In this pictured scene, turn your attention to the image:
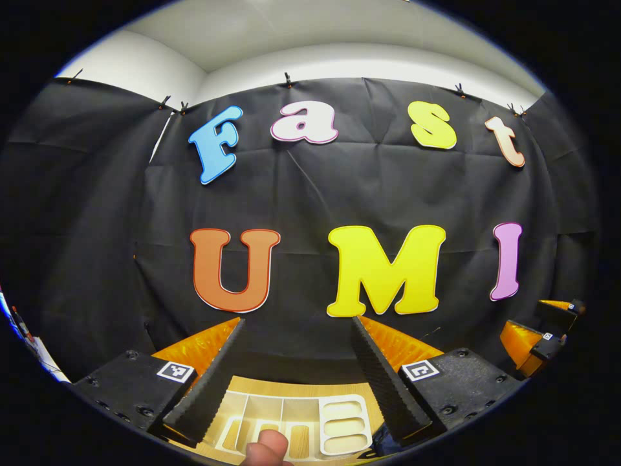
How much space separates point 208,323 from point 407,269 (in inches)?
24.65

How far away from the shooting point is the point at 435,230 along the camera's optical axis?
19.09 inches

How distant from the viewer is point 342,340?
50.6cm

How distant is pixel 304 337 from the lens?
0.52 m

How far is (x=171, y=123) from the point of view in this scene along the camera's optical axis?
0.68 metres

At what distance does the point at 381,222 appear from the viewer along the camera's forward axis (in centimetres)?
51.2

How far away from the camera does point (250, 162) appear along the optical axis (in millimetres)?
607

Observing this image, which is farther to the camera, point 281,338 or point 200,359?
point 281,338

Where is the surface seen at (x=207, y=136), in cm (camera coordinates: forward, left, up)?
(64.6, 39.2, 43.2)

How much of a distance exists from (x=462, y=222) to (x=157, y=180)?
3.475 feet

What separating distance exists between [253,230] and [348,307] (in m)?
0.36

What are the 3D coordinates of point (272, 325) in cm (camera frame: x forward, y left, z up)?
(52.8, 10.5, -30.2)

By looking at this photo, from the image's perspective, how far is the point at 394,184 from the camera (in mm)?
512

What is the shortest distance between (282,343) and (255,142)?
2.395 feet

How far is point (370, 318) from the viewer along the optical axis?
1.648 ft

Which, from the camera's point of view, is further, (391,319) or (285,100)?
(285,100)

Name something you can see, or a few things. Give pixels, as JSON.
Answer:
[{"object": "white slotted bookshelf", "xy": [299, 424]}]

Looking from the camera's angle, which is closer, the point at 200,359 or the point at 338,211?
the point at 200,359
